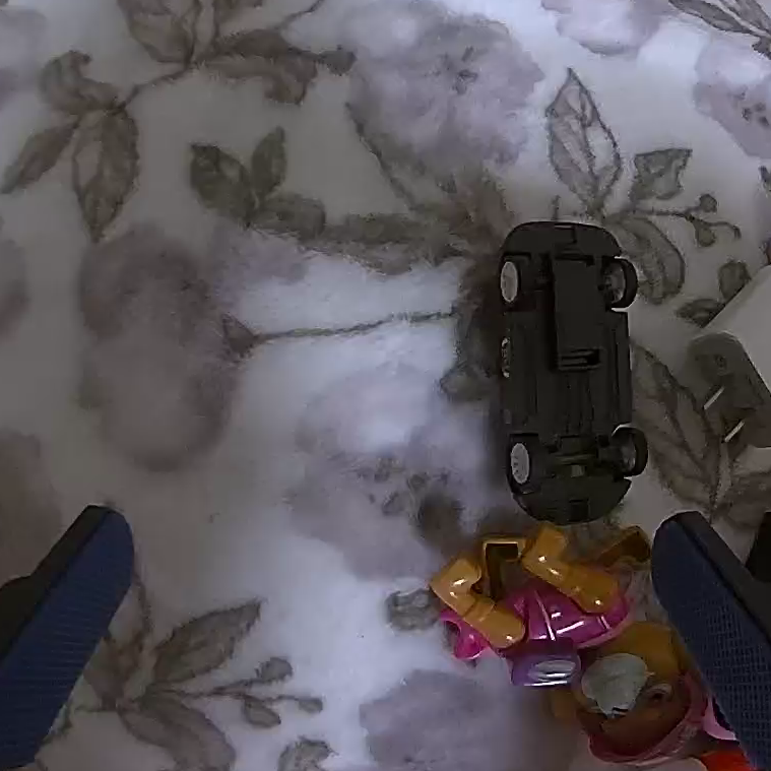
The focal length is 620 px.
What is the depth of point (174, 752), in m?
0.13
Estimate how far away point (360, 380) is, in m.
0.16
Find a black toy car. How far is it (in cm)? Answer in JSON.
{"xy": [576, 449], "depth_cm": 14.5}
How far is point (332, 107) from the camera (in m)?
0.17
